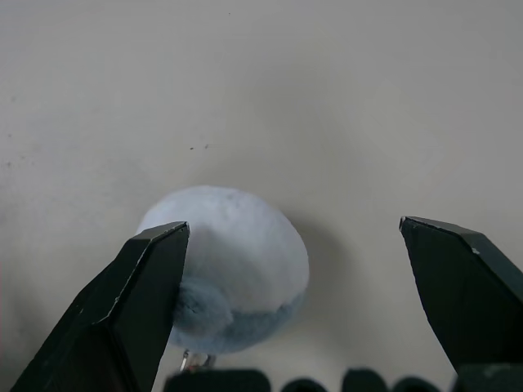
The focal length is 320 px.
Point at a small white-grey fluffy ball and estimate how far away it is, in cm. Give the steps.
Location: (225, 269)
Opposite edges: (205, 185), (252, 345)
Apparent span = √((252 - 205)² + (345 - 185)²) = 167 px
Actual span ≈ 5.8 cm
Distance from the camera = focal length · actual span / apparent span = 320 · 5.8 / 167 = 11.1 cm
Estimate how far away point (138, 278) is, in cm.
6.6
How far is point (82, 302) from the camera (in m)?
0.061
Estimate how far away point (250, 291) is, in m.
0.106
